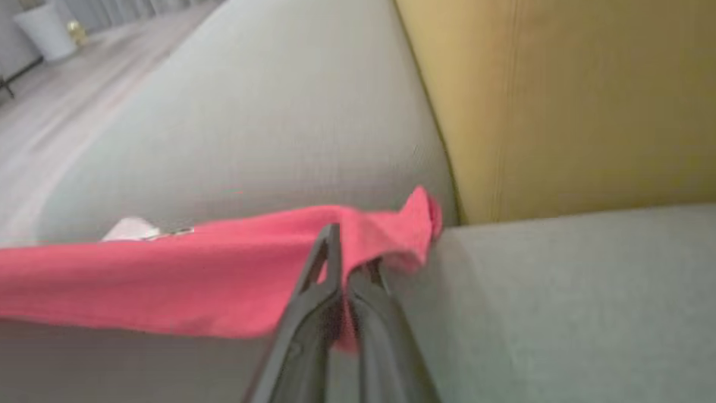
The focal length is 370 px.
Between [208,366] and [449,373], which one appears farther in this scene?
[208,366]

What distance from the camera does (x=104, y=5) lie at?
10.466 feet

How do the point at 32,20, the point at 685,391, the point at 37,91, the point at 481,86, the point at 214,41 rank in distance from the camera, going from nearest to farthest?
the point at 685,391 → the point at 481,86 → the point at 214,41 → the point at 37,91 → the point at 32,20

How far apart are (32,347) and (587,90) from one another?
45.5 centimetres

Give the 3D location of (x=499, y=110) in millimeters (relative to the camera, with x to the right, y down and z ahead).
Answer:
(121, -78, 327)

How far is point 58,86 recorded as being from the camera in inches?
85.53

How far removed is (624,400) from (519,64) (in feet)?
0.75

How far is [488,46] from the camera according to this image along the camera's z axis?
30.3 centimetres

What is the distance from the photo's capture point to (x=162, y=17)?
121.20 inches

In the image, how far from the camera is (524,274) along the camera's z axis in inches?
9.64

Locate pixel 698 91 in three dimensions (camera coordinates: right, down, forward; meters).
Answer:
(0.255, -0.082, 0.282)

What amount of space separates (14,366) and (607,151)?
19.08 inches

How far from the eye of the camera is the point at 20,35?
263.2 cm

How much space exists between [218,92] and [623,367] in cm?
57.2

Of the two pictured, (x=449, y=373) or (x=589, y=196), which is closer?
(x=449, y=373)

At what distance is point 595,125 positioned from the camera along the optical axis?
1.004 feet

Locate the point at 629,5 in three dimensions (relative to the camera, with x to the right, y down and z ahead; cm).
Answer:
(17.7, -12.8, 24.7)

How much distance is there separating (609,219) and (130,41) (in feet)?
10.84

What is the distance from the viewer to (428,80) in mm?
553

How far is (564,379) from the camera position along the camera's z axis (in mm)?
186

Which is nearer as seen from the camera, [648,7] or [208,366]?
[208,366]

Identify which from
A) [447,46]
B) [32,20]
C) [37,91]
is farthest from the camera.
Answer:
[32,20]

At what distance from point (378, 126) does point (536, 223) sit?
0.23 metres
